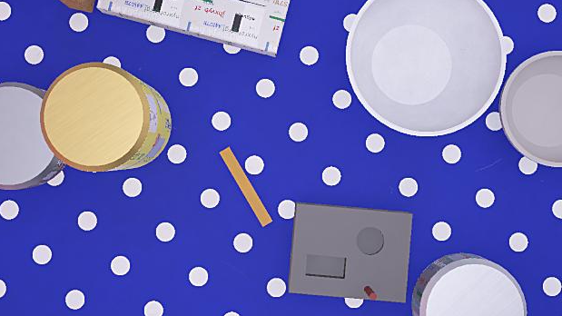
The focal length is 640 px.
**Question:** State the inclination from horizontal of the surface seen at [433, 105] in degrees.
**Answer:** 51°

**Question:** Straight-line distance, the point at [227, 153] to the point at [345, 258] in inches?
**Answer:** 5in

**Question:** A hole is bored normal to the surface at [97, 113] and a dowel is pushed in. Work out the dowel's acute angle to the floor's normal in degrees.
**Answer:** 0°

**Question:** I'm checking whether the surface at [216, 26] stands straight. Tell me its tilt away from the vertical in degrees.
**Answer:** 90°

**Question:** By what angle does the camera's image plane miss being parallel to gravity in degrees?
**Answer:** 88°

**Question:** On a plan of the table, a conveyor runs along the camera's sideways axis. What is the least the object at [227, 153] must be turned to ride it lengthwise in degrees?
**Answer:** 59°

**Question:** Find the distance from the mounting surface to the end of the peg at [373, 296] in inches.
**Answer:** 1in

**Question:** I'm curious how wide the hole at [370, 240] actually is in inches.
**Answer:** 1in

